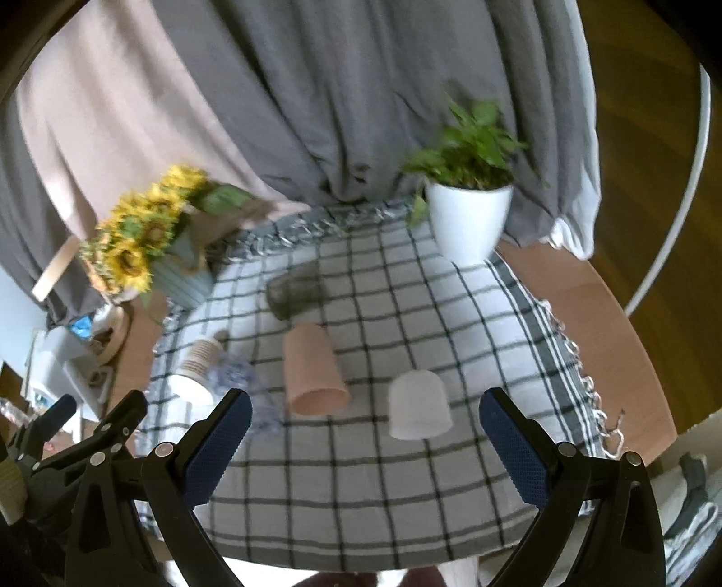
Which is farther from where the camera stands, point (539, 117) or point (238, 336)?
point (238, 336)

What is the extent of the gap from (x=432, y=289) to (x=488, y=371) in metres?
0.163

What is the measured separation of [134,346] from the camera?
48.2 centimetres

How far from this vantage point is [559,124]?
0.284 meters

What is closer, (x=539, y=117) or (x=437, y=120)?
(x=539, y=117)

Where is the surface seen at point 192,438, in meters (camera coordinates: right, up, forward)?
(-0.056, -0.042, 0.070)

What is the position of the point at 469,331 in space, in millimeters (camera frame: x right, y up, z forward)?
(150, -30, 379)

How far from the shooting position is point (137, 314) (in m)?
0.551

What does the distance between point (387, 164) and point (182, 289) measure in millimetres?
456

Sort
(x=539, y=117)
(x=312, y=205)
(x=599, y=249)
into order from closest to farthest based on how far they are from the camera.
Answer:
(x=539, y=117) < (x=599, y=249) < (x=312, y=205)

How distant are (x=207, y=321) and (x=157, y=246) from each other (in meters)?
0.194

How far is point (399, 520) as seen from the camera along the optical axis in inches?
9.42

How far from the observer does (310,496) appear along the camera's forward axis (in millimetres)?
270

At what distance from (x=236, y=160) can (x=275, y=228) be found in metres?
0.182

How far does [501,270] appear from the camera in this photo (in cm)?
43.5

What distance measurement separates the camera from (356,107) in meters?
0.352

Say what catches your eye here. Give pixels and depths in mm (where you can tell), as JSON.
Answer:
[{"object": "white potted plant", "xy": [469, 211], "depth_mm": 363}, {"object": "white cup", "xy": [417, 404]}, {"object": "dark glass", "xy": [296, 291]}]

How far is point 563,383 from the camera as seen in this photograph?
0.296m
